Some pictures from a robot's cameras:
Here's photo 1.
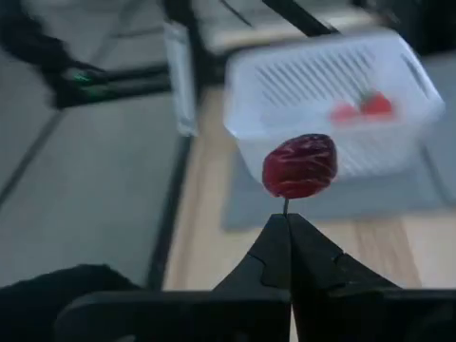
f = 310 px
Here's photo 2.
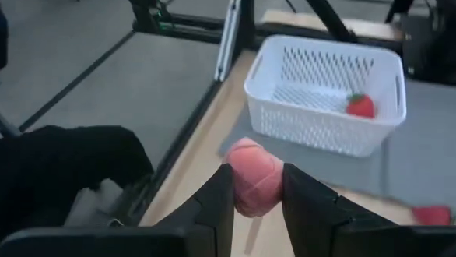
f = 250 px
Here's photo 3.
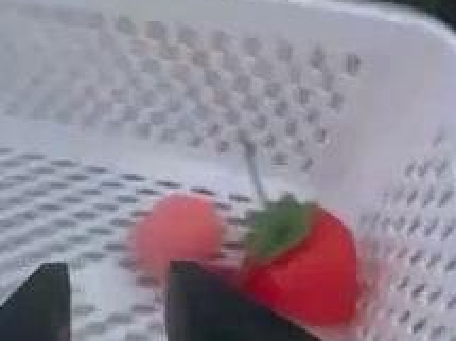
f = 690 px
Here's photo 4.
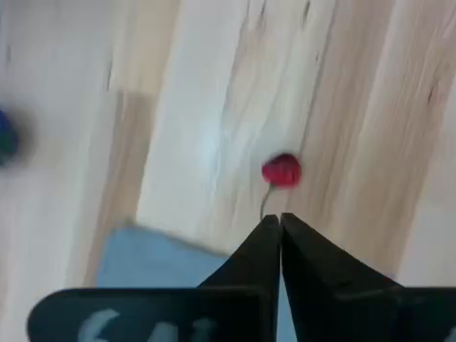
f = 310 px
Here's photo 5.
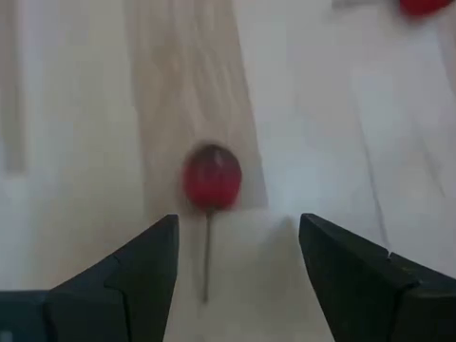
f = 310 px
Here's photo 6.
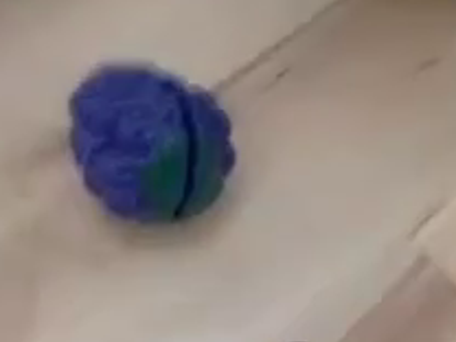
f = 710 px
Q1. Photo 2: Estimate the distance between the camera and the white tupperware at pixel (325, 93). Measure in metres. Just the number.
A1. 0.422

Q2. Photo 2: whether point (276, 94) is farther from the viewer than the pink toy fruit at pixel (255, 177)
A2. yes

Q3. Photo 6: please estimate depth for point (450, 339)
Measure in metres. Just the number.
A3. 0.232

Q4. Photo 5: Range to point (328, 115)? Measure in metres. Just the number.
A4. 0.126

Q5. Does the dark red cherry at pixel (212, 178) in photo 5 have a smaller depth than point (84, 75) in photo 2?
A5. yes

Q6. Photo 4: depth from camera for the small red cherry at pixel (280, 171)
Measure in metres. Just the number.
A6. 0.191

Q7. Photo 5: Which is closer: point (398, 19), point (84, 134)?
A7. point (84, 134)

